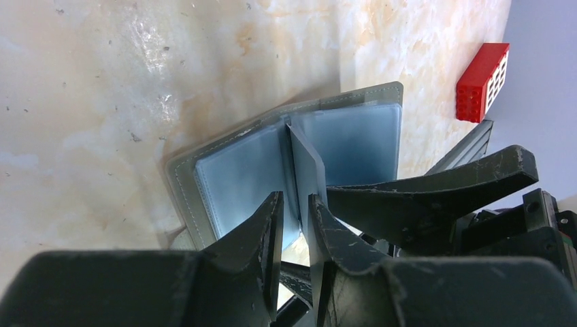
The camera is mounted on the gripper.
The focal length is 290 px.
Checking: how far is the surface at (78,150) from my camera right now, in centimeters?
Maybe 11.2 cm.
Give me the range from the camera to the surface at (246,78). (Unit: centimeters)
Roughly 15.6 cm.
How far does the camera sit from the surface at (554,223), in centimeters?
12.7 cm.
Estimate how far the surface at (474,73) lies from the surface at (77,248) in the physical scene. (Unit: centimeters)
approx 45.5 cm
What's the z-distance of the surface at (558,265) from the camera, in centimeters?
Maybe 10.7 cm.
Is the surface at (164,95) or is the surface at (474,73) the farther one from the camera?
Farther: the surface at (474,73)
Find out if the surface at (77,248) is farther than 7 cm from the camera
Yes.
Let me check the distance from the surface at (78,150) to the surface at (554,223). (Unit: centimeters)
I'd say 20.0 cm.
